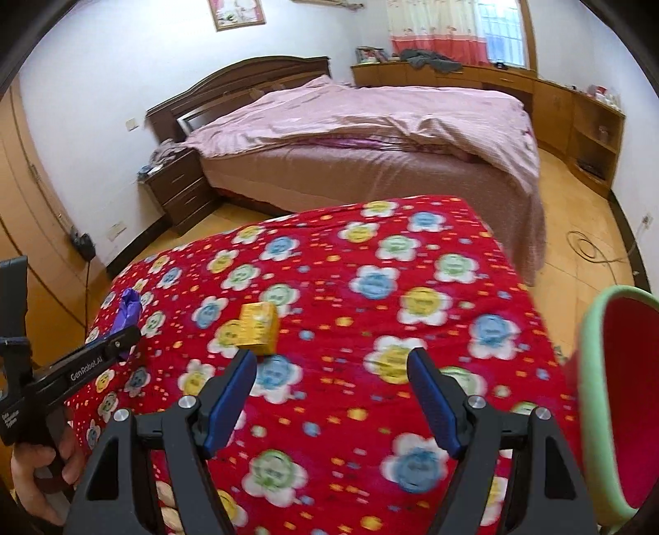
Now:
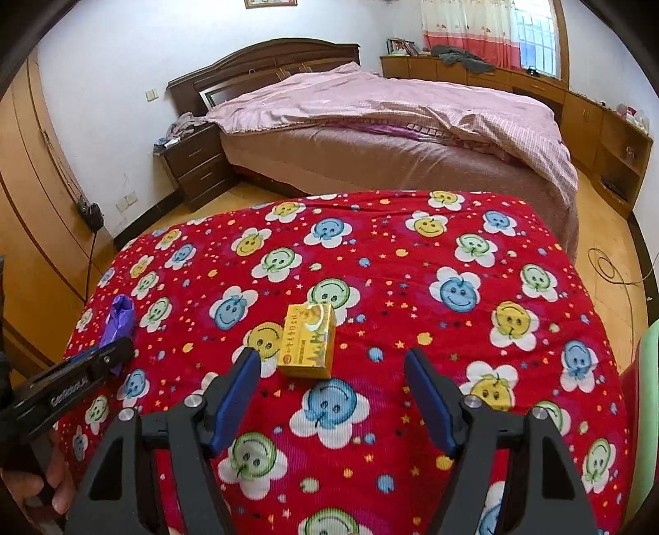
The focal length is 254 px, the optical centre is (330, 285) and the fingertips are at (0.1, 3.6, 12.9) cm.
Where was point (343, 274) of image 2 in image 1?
[288, 279]
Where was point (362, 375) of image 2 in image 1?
[296, 350]
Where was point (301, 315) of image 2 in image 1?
[251, 310]
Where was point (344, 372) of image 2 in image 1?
[283, 349]
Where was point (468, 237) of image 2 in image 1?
[392, 238]
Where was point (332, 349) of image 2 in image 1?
[276, 334]
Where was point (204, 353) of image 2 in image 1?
[189, 347]
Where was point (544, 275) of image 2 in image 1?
[463, 261]
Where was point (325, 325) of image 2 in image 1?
[267, 316]
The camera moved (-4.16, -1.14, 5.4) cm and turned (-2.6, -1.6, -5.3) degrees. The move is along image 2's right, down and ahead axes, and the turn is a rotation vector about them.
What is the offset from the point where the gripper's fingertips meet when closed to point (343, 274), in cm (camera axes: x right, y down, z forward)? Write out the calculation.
Match in image 1: (288, 279)
Lens distortion: small
With the camera's turn undone = (288, 279) rotated by (2.6, 1.6, 5.3) degrees = (296, 264)
Shift in x = 296 − 343 = -47 px
Pixels from centre = 296 − 330 = -34 px
Depth = (focal length × move right − pixels from centre × move ahead) / shift = (254 × (-4.16) − (-34) × 5.4) / (-47) = (-1056.64 − (-183.6)) / (-47) = -873.04 / (-47) = 18.6 cm
Right of the camera = (x − centre x) × depth / focal length = (343 − 330) × 18.6 / 254 = 1.0 cm
Down from the camera = (y − centre y) × depth / focal length = (274 − 285) × 18.6 / 254 = -0.8 cm
From the fingertips = (right, down, depth) − fingertips = (1.0, -0.8, 18.6) − (0.1, 3.6, 12.9) = (0.9, -4.4, 5.7) cm
Between the fingers? no
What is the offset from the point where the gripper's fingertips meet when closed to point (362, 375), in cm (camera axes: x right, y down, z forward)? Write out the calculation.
Match in image 1: (296, 350)
Lens distortion: small
With the camera's turn undone = (296, 350) rotated by (2.6, 1.6, 5.3) degrees = (298, 335)
Shift in x = 298 − 362 = -64 px
Pixels from centre = 298 − 330 = -32 px
Depth = (focal length × move right − pixels from centre × move ahead) / shift = (254 × (-4.16) − (-32) × 5.4) / (-64) = (-1056.64 − (-172.8)) / (-64) = -883.84 / (-64) = 13.8 cm
Right of the camera ≈ 1.8 cm
Down from the camera ≈ 5.2 cm
From the fingertips = (right, down, depth) − fingertips = (1.8, 5.2, 13.8) − (0.1, 3.6, 12.9) = (1.7, 1.6, 0.9) cm
Between the fingers? maybe
